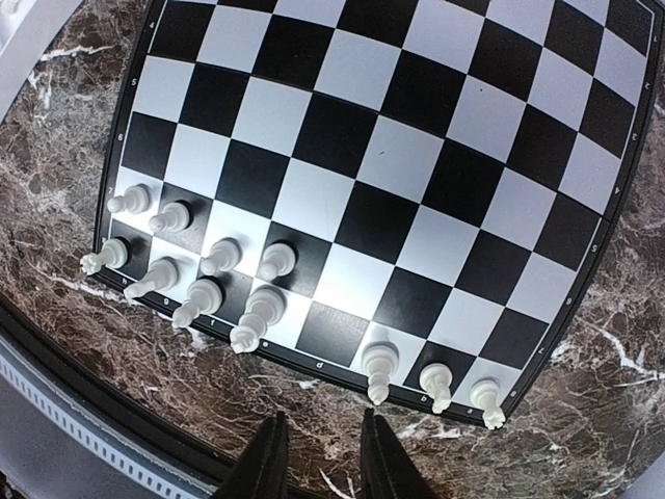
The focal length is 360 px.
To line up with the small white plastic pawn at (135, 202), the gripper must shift left.
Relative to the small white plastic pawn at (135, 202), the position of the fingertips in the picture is lower.
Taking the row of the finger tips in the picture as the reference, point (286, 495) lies below it.
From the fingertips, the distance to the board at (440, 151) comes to 12cm.
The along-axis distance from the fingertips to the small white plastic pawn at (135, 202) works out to 10cm.
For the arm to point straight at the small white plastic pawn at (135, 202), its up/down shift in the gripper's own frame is 4cm up.
